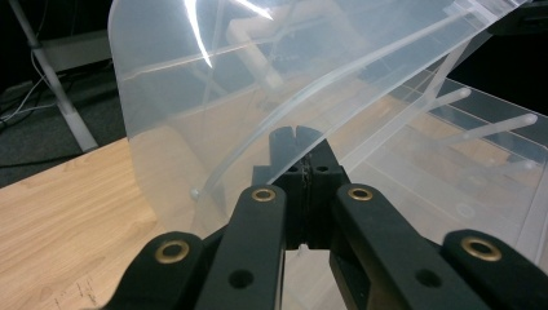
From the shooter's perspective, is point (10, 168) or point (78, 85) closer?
point (10, 168)

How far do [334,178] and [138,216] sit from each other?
0.341 meters

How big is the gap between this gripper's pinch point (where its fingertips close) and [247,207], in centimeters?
4.2

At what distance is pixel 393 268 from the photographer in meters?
0.052

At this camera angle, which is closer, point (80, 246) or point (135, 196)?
point (80, 246)

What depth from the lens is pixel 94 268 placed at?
1.008 ft

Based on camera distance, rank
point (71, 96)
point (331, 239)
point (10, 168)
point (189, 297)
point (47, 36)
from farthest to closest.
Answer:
point (71, 96) > point (47, 36) > point (10, 168) > point (331, 239) > point (189, 297)

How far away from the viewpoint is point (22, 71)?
154.8 centimetres

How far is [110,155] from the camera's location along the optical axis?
431 millimetres

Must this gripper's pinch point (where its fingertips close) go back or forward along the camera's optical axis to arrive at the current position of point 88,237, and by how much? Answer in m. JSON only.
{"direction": "forward", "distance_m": 0.225}

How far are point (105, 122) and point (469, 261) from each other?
1.742 metres

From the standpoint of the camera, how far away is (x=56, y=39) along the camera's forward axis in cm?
135.5

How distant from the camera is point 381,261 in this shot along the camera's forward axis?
0.176ft

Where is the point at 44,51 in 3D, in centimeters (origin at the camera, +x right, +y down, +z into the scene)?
(-105.5, -48.0, 127.9)

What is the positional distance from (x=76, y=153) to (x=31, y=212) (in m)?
1.144

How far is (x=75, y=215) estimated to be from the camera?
35.2cm

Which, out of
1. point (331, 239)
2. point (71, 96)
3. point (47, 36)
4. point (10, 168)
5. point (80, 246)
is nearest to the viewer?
point (331, 239)

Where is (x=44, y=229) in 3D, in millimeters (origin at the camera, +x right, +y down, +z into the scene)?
(-276, 89, 335)

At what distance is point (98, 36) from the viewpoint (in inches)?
56.35

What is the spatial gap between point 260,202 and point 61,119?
1.800m

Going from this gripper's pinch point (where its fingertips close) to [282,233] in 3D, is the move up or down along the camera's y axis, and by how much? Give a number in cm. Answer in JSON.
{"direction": "down", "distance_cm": 2.2}

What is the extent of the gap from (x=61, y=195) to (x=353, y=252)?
1.409ft

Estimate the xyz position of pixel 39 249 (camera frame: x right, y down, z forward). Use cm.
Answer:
(-26.7, 10.8, 31.7)

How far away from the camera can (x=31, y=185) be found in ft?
1.250

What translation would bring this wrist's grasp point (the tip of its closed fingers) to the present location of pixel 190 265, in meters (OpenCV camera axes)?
(-0.021, 0.027, -0.052)

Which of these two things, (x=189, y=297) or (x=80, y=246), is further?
(x=80, y=246)

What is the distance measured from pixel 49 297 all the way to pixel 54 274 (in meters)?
0.025
